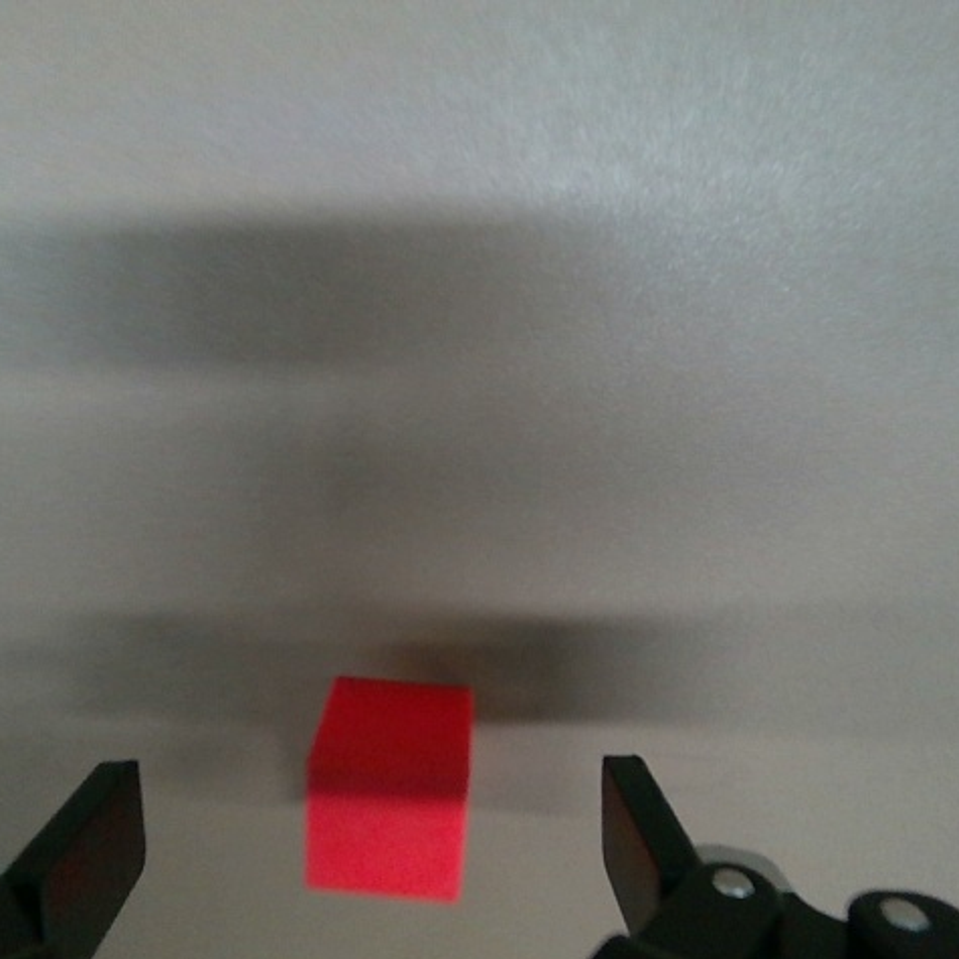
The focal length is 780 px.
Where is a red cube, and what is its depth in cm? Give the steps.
Location: (390, 748)
Edges: (379, 893), (396, 684)
Size in pixels = sqrt((396 - 379)^2 + (893 - 684)^2) = 210 px
Physical size ≈ 4.6 cm
Distance = focal length * physical size / size in pixels = 780 * 4.6 / 210 = 17.1 cm
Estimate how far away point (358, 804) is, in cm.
16.3
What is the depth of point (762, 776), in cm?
19.5
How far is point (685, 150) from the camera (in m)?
0.152
